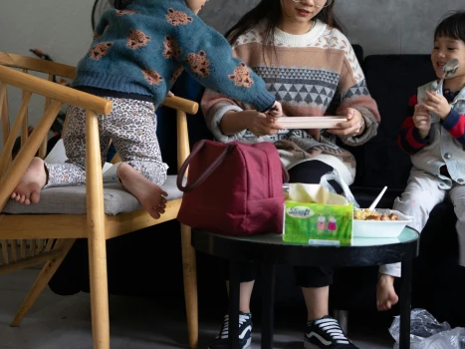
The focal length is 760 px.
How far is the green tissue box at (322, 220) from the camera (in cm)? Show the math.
Endpoints: (283, 223), (352, 225)
Physical size ≈ 11.9 cm
Apparent size = √((352 − 283)² + (225 − 223)²) = 69 px
Distance from the camera = focal length × physical size / apparent size = 760 × 11.9 / 69 = 131.1 cm
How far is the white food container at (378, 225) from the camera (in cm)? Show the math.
Endpoints: (352, 222), (411, 222)
Physical size ≈ 10.5 cm
Apparent size = 411 − 352 = 59 px
Distance from the camera = focal length × physical size / apparent size = 760 × 10.5 / 59 = 135.3 cm
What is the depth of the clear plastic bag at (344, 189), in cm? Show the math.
Endpoints: (320, 178), (359, 207)
Physical size ≈ 10.0 cm
Apparent size = √((359 − 320)² + (207 − 178)²) = 49 px
Distance from the camera = focal length × physical size / apparent size = 760 × 10.0 / 49 = 155.1 cm
